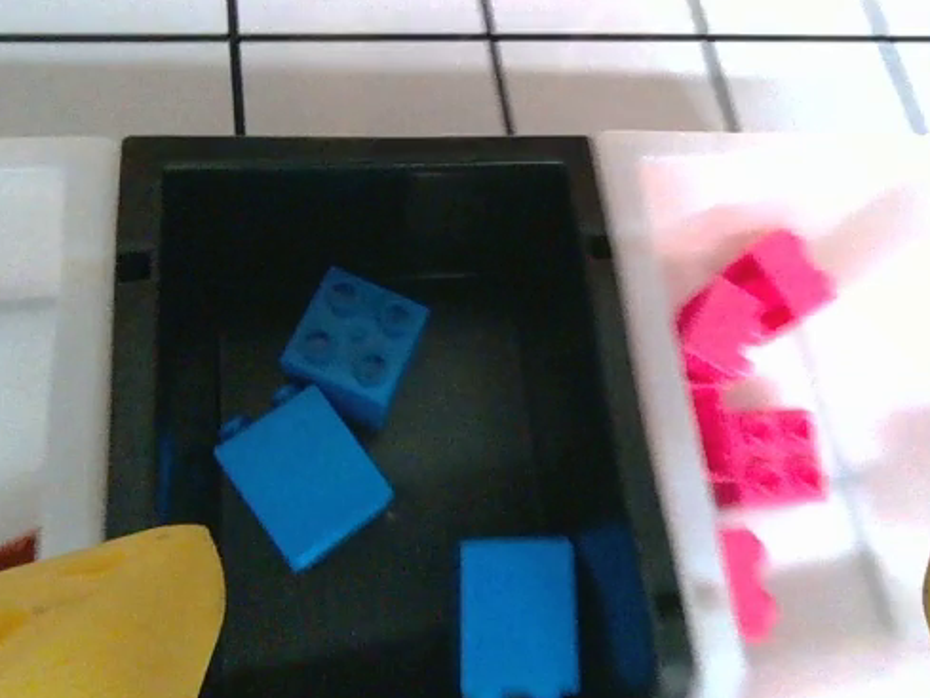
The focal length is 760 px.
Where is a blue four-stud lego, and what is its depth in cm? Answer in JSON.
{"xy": [518, 581], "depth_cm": 20.7}
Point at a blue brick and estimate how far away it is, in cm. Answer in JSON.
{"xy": [299, 466], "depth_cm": 20.2}
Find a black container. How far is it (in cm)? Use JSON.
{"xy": [514, 432], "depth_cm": 25.2}
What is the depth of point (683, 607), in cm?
17.2
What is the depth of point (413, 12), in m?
0.307
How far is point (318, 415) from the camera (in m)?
0.208
